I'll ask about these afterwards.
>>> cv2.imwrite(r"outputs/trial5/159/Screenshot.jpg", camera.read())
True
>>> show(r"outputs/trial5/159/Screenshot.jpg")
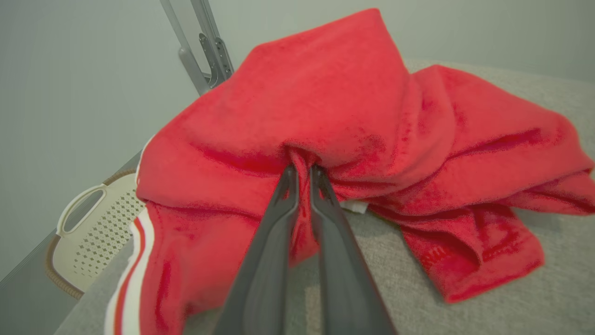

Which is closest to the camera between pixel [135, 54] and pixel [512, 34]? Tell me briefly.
Pixel [512, 34].
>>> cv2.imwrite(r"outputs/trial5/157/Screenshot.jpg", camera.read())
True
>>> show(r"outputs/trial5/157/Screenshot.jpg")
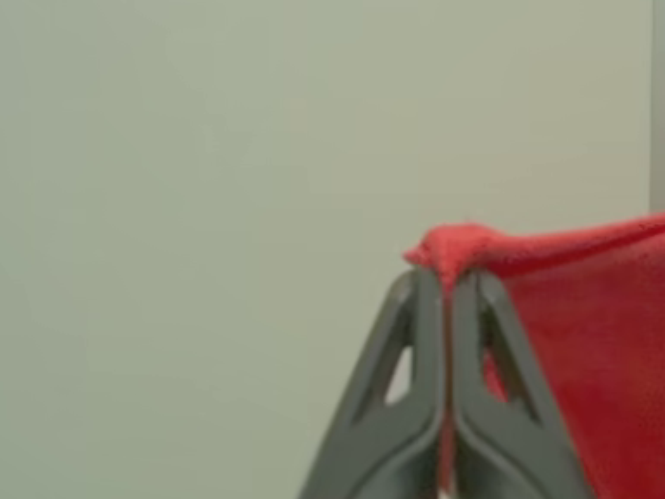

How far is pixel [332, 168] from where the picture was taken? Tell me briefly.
Depth: 47.5 centimetres.
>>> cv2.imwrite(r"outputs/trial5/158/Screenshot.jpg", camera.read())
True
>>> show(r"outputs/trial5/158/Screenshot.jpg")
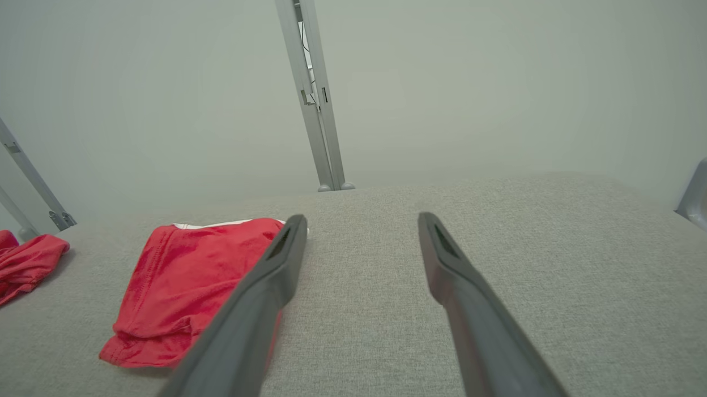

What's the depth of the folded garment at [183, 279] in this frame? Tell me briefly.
The depth is 25.6 centimetres.
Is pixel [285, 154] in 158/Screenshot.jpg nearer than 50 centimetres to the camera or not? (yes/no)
no
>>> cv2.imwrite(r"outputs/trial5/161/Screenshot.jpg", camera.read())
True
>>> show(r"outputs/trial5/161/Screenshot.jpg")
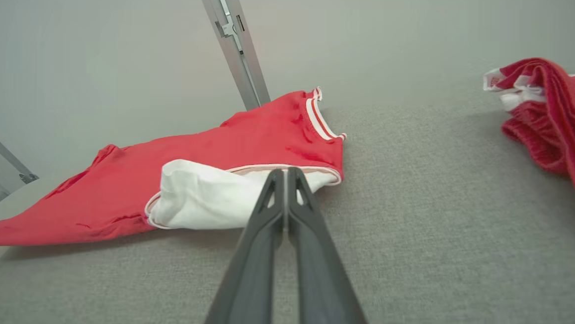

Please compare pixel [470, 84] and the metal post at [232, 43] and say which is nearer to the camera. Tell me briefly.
It looks like pixel [470, 84] is nearer.
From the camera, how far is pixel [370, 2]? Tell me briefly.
The camera is 50.6 centimetres from pixel [370, 2].
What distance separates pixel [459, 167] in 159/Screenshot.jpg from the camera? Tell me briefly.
10.7 centimetres or so.
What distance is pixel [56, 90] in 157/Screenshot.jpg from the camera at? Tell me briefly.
Around 46.8 centimetres.
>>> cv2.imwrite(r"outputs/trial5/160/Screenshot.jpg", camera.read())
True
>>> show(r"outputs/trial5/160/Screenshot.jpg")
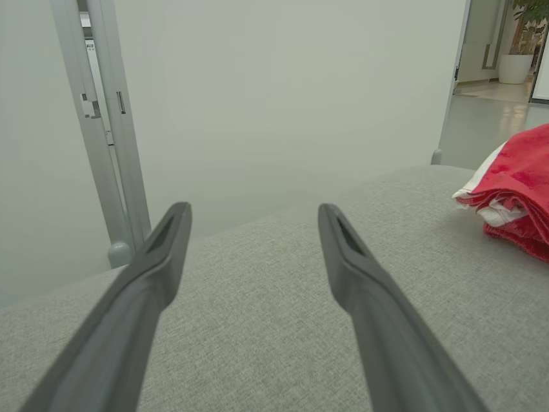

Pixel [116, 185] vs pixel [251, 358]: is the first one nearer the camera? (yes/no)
no
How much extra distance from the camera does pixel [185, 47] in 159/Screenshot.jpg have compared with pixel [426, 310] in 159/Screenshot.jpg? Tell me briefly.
57.6 centimetres.
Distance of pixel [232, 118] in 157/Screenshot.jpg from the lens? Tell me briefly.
The camera is 47.4 centimetres from pixel [232, 118] in 157/Screenshot.jpg.
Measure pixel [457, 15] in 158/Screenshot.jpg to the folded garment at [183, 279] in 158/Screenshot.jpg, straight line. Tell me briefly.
It comes to 66.4 centimetres.
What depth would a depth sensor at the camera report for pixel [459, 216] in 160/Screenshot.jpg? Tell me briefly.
Somewhere near 37.1 centimetres.
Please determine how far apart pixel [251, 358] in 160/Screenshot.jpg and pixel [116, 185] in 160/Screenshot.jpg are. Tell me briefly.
They're about 43.5 centimetres apart.
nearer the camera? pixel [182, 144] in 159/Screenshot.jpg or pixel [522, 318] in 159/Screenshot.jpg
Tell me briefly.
Pixel [522, 318] in 159/Screenshot.jpg is the nearer one.
